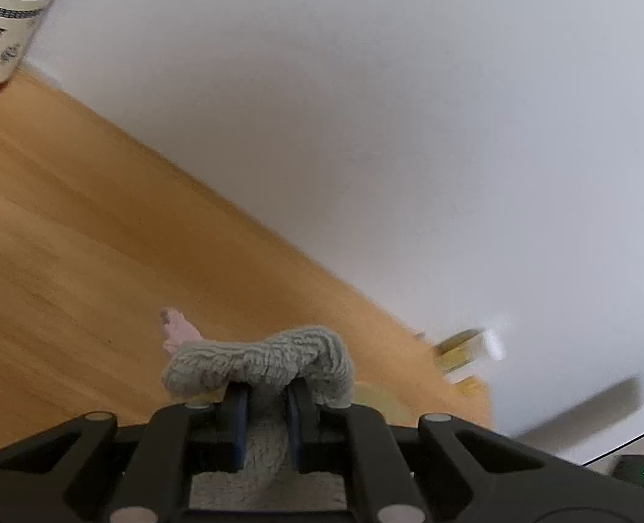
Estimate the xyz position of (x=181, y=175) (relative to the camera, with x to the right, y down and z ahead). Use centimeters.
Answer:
(-12.9, -8.0, 40.6)

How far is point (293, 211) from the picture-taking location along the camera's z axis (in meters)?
0.44

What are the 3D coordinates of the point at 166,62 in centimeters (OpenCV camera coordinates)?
(-12.4, -16.7, 33.7)

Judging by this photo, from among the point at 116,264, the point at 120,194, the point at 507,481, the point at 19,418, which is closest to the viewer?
the point at 507,481

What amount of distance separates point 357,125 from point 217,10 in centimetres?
14.9

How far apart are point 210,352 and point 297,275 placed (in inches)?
13.06

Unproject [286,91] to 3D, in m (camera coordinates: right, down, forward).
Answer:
(-0.027, -0.139, 0.355)

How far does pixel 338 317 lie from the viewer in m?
0.46

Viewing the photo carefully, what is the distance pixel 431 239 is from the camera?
453mm

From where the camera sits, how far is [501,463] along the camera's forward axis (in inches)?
3.04

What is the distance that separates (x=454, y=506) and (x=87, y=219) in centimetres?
31.5

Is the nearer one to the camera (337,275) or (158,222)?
(158,222)

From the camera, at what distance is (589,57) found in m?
0.31

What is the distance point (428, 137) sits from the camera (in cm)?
37.7

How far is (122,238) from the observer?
0.32 m

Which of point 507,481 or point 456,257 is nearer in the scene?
point 507,481

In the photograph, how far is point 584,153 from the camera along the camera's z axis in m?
0.37

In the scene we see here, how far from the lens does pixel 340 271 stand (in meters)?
0.49

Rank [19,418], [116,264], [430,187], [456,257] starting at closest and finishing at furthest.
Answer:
[19,418]
[116,264]
[430,187]
[456,257]

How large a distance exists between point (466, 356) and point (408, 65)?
34.6 cm

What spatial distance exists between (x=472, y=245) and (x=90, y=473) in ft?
1.44

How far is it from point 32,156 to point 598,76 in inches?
18.45

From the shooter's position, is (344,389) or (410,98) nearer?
(344,389)
